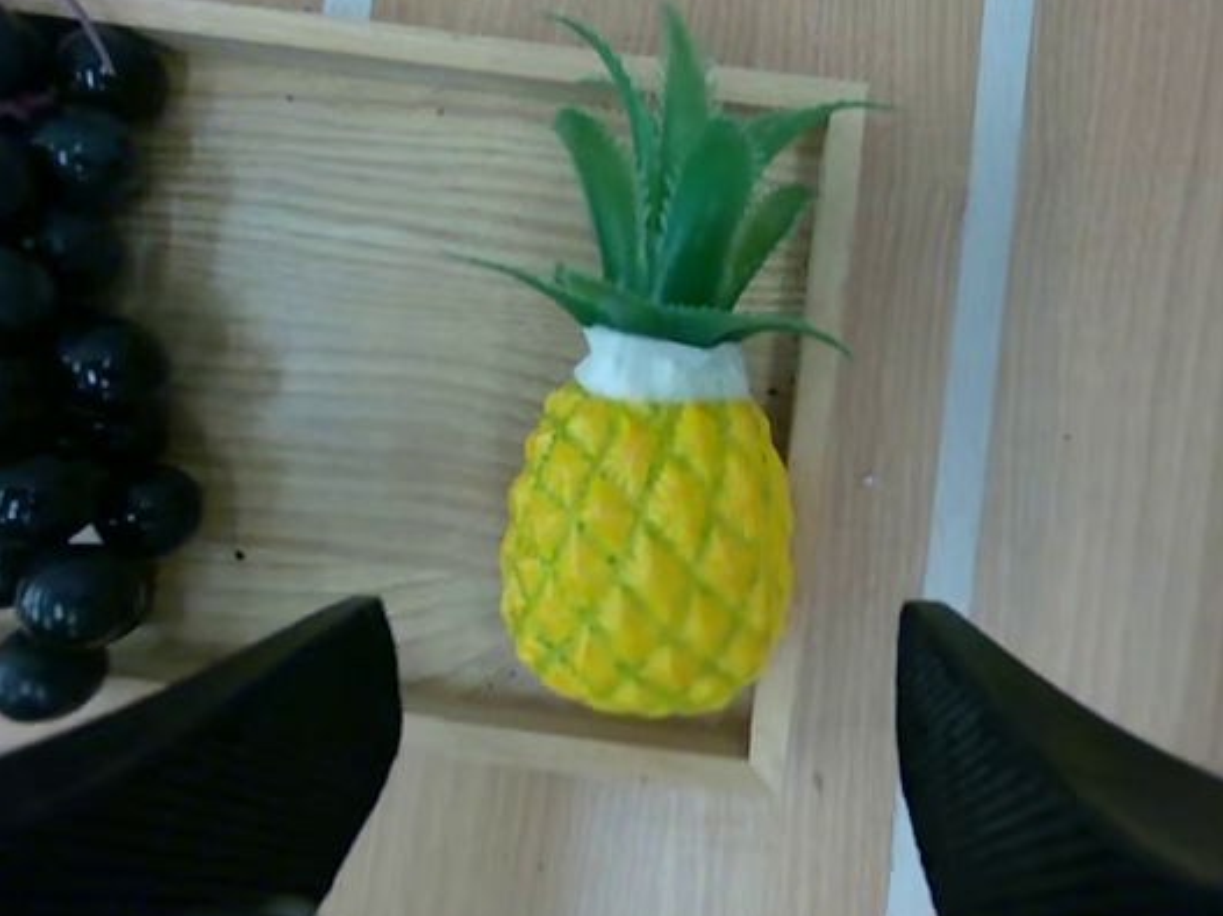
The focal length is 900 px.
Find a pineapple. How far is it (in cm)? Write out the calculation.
Position in the image: (649, 538)
Edges: (635, 714), (675, 11)
Size in pixels = √((675 - 635)² + (714 - 11)²) = 704 px
Real size ≈ 12.4 cm
Distance from the camera = focal length × real size / size in pixels = 900 × 12.4 / 704 = 15.9 cm
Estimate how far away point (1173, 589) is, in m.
0.219
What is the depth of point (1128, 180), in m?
0.219
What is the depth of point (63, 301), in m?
0.188
